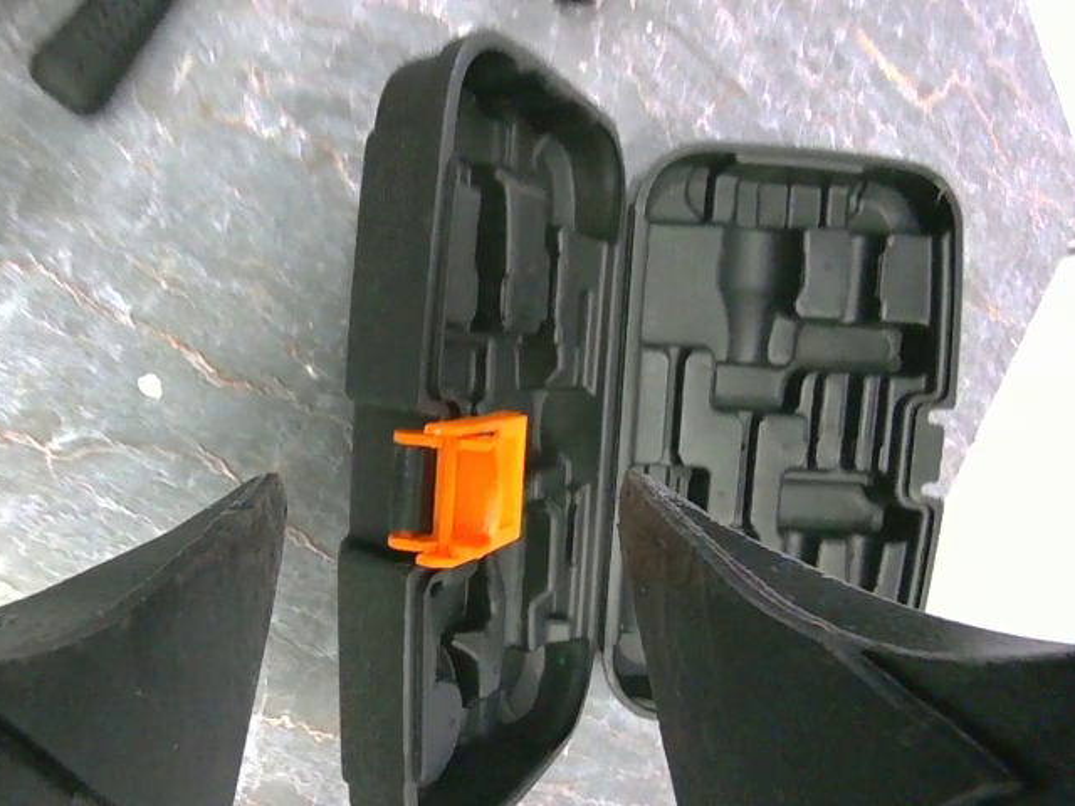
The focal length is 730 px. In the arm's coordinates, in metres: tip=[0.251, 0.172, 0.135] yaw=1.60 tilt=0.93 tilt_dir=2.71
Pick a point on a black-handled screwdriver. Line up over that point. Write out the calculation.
Black-handled screwdriver: at (83, 57)
Spot straight below the gripper: (350, 454)
Error right in the image ≈ -0.058 m
Error up in the image ≈ 0.112 m
Image right, in the arm's axes = (cos(yaw), sin(yaw)) = (cos(1.60), sin(1.60)) = (-0.029, 1.000)
Image up, in the arm's axes = (-sin(yaw), cos(yaw)) = (-1.000, -0.029)
Move = error right × image right + error up × image up = -0.058 × (-0.029, 1.000) + 0.112 × (-1.000, -0.029) = (-0.110, -0.061) m
New position = tip + move = (0.251, 0.172) + (-0.110, -0.061) = (0.141, 0.111) m
Length of the move = √((-0.110)² + (-0.061)²) = 0.126 m
Lined up already (within 0.02 m)? 0.126 ≥ 0.02, so no
